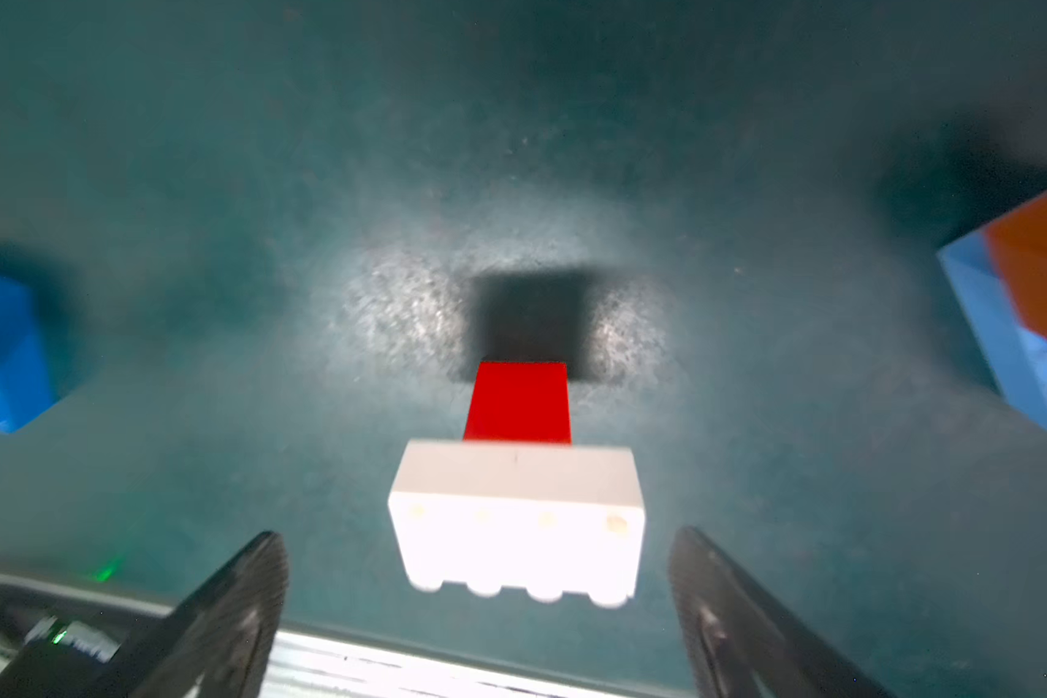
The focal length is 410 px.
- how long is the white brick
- 6.5 centimetres
